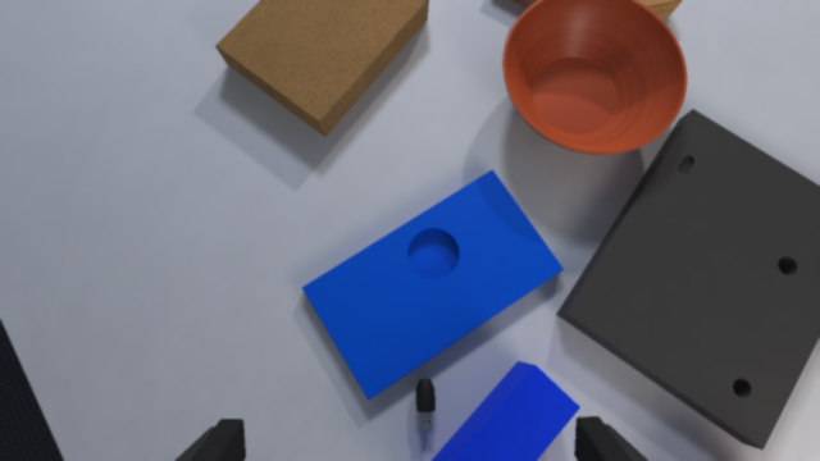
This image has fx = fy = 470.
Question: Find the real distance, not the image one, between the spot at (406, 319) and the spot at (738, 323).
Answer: About 8.8 inches

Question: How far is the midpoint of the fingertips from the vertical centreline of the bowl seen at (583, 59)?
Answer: About 9.8 inches

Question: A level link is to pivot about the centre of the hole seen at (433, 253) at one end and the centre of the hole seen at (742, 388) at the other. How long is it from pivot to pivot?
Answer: About 8.7 inches

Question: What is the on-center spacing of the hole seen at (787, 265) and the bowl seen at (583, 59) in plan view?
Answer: About 7.5 inches

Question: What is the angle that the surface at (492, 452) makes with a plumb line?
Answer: About 90 degrees

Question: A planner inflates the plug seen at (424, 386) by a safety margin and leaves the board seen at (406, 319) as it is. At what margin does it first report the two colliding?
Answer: About 0.3 inches

